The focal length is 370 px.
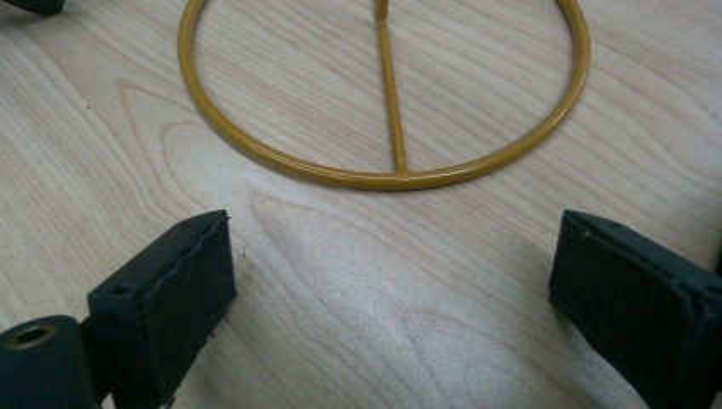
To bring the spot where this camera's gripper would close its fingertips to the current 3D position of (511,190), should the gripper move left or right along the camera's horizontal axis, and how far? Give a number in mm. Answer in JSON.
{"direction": "right", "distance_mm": 38}

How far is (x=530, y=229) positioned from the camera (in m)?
0.108

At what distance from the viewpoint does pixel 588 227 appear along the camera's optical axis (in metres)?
0.074

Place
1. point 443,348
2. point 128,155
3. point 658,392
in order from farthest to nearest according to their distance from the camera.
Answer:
point 128,155
point 443,348
point 658,392

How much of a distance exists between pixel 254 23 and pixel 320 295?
11.8 cm

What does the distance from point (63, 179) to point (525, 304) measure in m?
0.144

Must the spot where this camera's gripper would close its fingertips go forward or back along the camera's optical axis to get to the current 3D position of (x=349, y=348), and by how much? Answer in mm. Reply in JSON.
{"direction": "back", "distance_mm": 19}

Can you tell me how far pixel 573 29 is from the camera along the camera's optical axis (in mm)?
146

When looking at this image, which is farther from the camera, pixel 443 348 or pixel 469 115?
pixel 469 115

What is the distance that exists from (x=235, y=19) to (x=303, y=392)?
145mm

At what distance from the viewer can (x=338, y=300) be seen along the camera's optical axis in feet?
0.324

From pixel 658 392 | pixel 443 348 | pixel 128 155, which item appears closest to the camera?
pixel 658 392

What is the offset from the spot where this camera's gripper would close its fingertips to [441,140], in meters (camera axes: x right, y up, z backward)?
(0.018, 0.028, -0.011)

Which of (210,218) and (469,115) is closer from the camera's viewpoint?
(210,218)

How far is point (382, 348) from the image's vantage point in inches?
3.66

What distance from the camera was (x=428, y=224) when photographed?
10.9cm

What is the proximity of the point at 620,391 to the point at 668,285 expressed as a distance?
0.047 meters

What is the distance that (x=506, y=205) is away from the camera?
11.2cm

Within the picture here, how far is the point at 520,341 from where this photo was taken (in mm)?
93

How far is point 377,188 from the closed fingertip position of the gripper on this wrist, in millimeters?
12

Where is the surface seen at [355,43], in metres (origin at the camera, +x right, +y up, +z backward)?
(-0.002, 0.064, -0.147)

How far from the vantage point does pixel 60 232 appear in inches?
4.27

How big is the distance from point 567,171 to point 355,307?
0.080m

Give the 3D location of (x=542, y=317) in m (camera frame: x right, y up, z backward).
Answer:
(0.047, -0.030, -0.096)

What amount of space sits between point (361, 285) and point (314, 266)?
0.56 inches

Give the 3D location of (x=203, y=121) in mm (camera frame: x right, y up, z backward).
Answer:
(-55, 29, -128)
